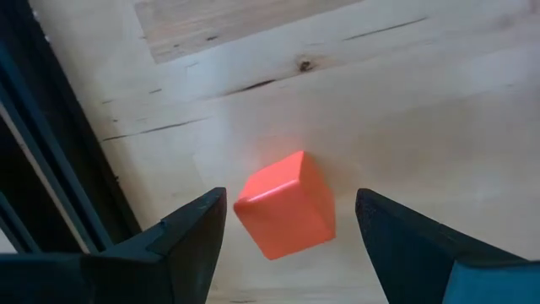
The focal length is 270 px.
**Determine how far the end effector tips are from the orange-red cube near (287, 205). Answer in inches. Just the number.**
0.4

